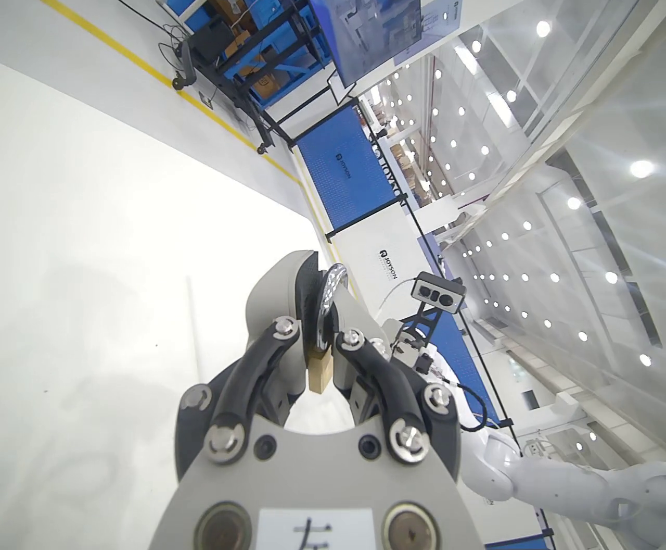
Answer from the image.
front-most of the surface at (581, 160), the surface at (173, 378) ... the surface at (173, 378)
measured distance the surface at (144, 357) to the surface at (576, 226) ... 637.5cm
the surface at (402, 441) depth (from camera) ... 6.0cm
distance from camera to the surface at (576, 226) ... 428.3cm
direct distance the surface at (581, 160)–the surface at (402, 441) ... 581.8cm
depth to the surface at (350, 338) ... 9.5cm
